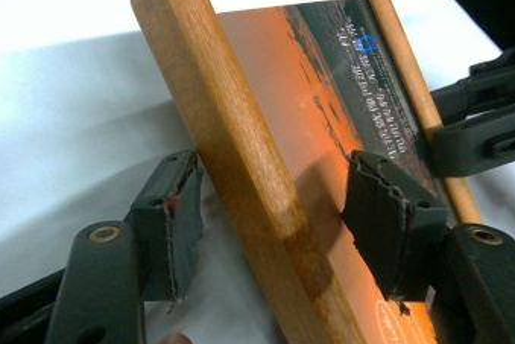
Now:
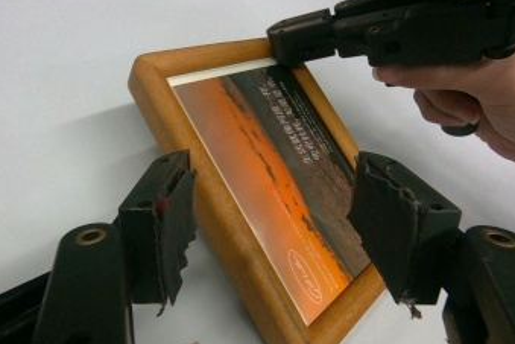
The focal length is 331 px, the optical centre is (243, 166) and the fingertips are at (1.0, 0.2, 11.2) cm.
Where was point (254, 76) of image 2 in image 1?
[330, 13]
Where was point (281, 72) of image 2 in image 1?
[363, 10]
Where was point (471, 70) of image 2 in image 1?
out of view
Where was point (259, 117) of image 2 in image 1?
[337, 83]
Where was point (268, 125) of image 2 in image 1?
[348, 96]
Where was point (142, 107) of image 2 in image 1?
[156, 44]
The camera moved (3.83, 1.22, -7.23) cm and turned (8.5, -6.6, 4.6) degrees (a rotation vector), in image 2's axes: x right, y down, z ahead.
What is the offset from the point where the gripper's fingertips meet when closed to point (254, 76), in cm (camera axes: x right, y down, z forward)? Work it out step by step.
Match in image 1: (330, 13)
Lens distortion: small
Without the rotation = (330, 13) rotated by (-8.5, 6.6, -4.6) degrees = (355, 57)
Disparity in x = 355 − 254 = 101 px
Pixels from centre = 355 − 243 = 112 px
Depth = (focal length × move right − pixels from centre × move ahead) / disparity = (331 × 3.83 − 112 × (-7.23)) / 101 = (1267.73 − (-809.76)) / 101 = 2077.49 / 101 = 20.6 cm
Right of the camera = (x − centre x) × depth / focal length = (254 − 243) × 20.6 / 331 = 0.7 cm
Down from the camera = (y − centre y) × depth / focal length = (76 − 166) × 20.6 / 331 = -5.6 cm
Offset = (right, down, depth) − fingertips = (0.7, -5.6, 20.6) − (1.0, 0.2, 11.2) = (-0.3, -5.8, 9.4) cm
Between the fingers? no
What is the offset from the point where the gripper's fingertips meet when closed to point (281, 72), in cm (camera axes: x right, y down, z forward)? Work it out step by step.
Match in image 1: (363, 10)
Lens distortion: small
Without the rotation = (363, 10) rotated by (-8.5, 6.6, -4.6) degrees = (388, 51)
Disparity in x = 388 − 281 = 107 px
Pixels from centre = 388 − 243 = 145 px
Depth = (focal length × move right − pixels from centre × move ahead) / disparity = (331 × 3.83 − 145 × (-7.23)) / 107 = (1267.73 − (-1048.35)) / 107 = 2316.08 / 107 = 21.6 cm
Right of the camera = (x − centre x) × depth / focal length = (281 − 243) × 21.6 / 331 = 2.5 cm
Down from the camera = (y − centre y) × depth / focal length = (72 − 166) × 21.6 / 331 = -6.1 cm
Offset = (right, down, depth) − fingertips = (2.5, -6.1, 21.6) − (1.0, 0.2, 11.2) = (1.5, -6.3, 10.4) cm
Between the fingers? no
